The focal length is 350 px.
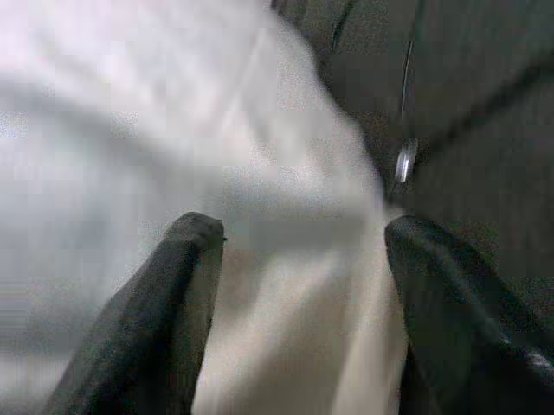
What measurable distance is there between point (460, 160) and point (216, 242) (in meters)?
0.148

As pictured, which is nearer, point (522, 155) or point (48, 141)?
point (48, 141)

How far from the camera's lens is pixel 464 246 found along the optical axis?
76 millimetres

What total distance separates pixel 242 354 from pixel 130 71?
5.12 inches

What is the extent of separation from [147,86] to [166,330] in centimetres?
12.7

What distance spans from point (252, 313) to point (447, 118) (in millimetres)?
155

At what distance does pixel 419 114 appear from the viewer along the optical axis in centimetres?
22.2

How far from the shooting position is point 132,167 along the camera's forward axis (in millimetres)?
120

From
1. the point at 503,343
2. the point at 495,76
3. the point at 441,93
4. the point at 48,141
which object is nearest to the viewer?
the point at 503,343

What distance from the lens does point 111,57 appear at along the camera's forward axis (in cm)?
16.3

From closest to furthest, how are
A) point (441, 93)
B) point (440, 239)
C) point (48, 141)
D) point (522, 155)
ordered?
1. point (440, 239)
2. point (48, 141)
3. point (522, 155)
4. point (441, 93)

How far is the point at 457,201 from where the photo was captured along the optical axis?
0.180 meters

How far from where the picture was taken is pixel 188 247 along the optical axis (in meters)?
0.074

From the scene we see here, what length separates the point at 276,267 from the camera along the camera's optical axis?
0.449 ft

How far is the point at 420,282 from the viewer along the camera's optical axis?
0.255 feet

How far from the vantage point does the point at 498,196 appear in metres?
0.158

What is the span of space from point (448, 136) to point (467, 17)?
0.072m

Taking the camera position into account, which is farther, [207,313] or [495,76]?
[495,76]

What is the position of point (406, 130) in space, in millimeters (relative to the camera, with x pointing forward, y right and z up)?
(231, 84, 49)

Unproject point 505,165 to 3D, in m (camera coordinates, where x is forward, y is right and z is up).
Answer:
(0.158, 0.102, 0.018)

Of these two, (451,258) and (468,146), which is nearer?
(451,258)

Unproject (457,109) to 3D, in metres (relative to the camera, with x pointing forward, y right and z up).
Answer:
(0.194, 0.098, 0.053)

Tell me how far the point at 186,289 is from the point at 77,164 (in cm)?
7.6
